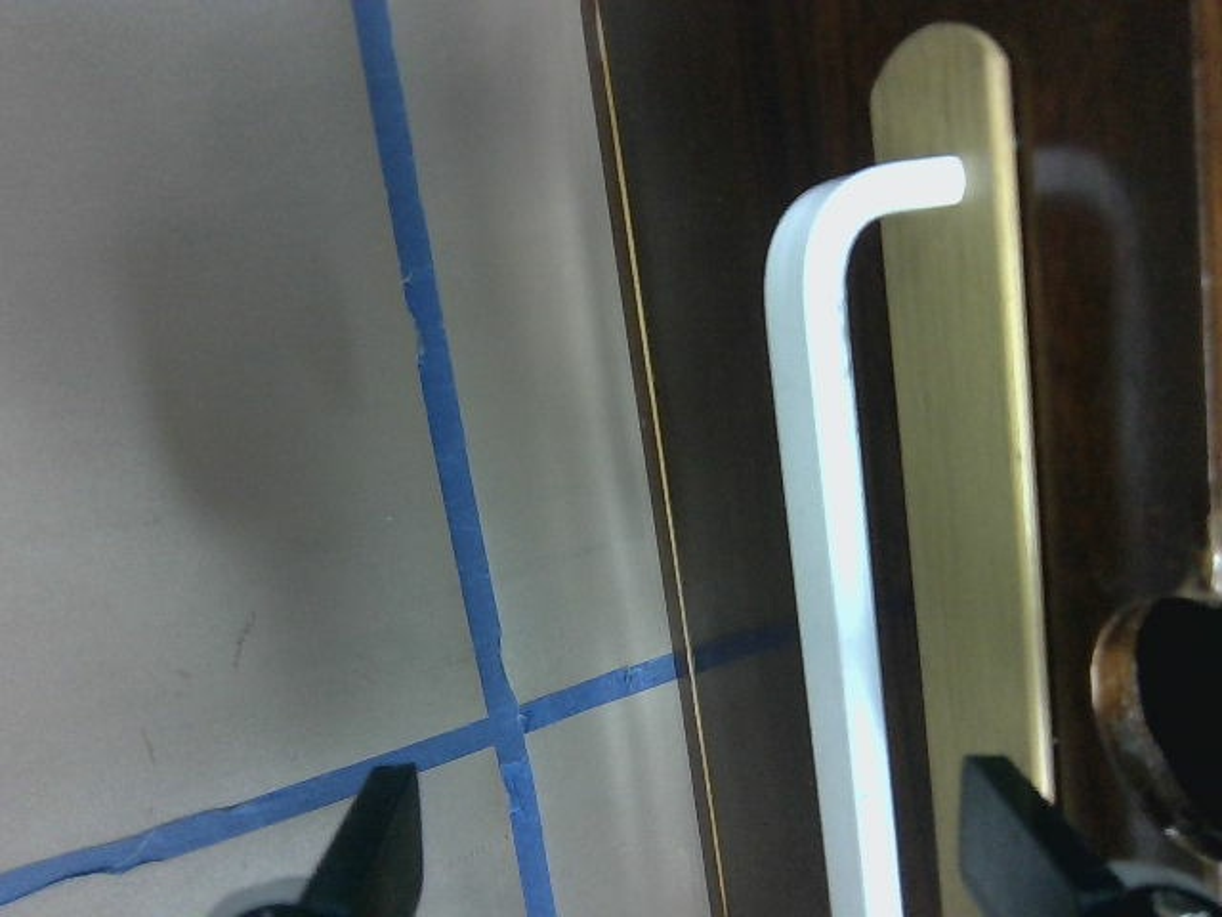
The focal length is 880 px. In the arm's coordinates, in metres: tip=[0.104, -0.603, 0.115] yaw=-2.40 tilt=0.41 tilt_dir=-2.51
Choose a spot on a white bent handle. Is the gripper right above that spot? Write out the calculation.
White bent handle: pixel (816, 230)
Spot straight below the gripper: (493, 589)
Error right in the image ≈ 0.016 m
Error up in the image ≈ 0.096 m
Image right, in the arm's axes = (cos(yaw), sin(yaw)) = (cos(-2.40), sin(-2.40)) = (-0.737, -0.675)
Image up, in the arm's axes = (-sin(yaw), cos(yaw)) = (0.675, -0.737)
Move = error right × image right + error up × image up = 0.016 × (-0.737, -0.675) + 0.096 × (0.675, -0.737) = (0.053, -0.082) m
New position = tip + move = (0.104, -0.603) + (0.053, -0.082) = (0.157, -0.685) m
Distance to move = √(0.053² + (-0.082)²) = 0.098 m
Lined up (within 0.02 m)? 0.098 ≥ 0.02, so no
